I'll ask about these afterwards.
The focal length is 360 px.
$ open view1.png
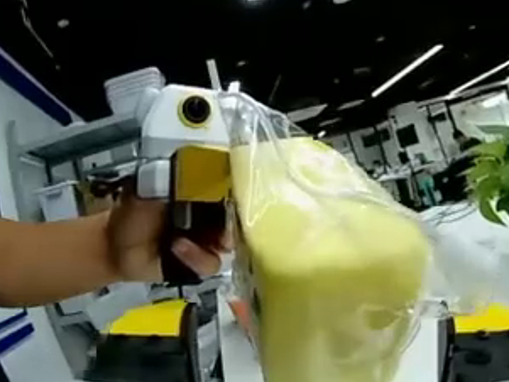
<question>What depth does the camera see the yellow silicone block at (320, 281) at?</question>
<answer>The yellow silicone block at (320, 281) sits about 0.08 m away.</answer>
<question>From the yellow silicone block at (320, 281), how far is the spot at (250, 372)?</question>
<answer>The distance is about 0.68 m.</answer>
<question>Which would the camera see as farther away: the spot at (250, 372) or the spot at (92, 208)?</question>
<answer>The spot at (92, 208) is further away.</answer>
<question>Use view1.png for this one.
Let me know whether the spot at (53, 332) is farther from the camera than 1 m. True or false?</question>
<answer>True.</answer>
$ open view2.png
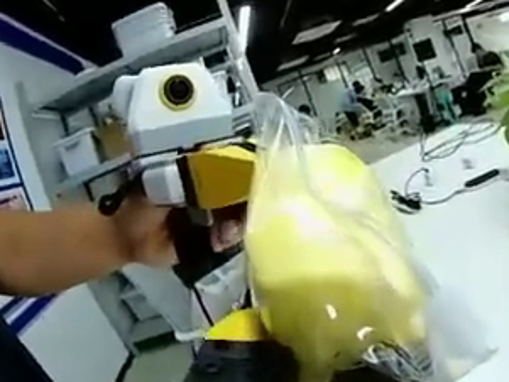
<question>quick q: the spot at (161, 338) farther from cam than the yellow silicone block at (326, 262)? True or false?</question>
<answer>True.</answer>
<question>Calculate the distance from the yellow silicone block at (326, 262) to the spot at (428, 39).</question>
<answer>Close to 5.95 m.</answer>
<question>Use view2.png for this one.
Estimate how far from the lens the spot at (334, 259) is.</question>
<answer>Depth: 0.08 m.</answer>
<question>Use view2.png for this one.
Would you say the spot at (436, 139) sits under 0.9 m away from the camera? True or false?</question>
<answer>False.</answer>
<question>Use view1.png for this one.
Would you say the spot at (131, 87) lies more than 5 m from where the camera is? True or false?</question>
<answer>False.</answer>
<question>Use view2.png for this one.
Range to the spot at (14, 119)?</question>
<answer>It's about 1.94 m away.</answer>
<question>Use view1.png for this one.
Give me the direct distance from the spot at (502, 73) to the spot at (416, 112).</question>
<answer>Around 1.65 m, point to point.</answer>
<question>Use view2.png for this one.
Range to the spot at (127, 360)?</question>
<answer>It's 2.23 m away.</answer>
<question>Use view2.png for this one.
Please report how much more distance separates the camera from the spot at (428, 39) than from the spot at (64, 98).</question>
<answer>by 2.72 m</answer>
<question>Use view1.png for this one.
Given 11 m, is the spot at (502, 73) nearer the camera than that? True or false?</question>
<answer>True.</answer>
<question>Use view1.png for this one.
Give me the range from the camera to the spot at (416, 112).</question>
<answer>About 5.30 m from the camera.</answer>
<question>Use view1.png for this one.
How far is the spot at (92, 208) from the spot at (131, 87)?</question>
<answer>The distance is about 0.86 m.</answer>
